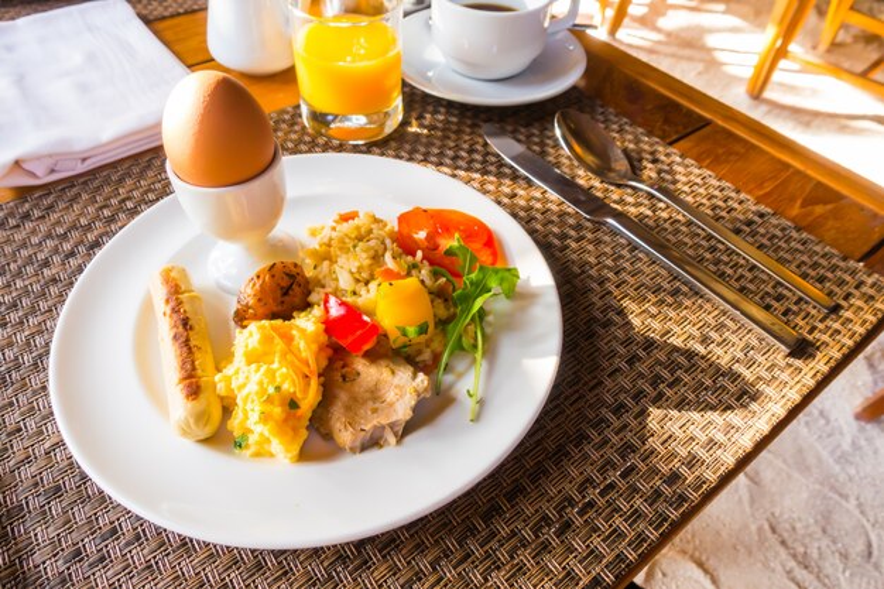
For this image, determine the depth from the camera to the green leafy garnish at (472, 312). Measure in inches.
18.8
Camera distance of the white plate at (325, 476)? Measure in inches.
16.9
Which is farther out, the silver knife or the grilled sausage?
silver knife
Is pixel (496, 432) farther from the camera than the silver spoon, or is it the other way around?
silver spoon
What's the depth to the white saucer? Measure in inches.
25.5
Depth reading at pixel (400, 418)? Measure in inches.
17.3
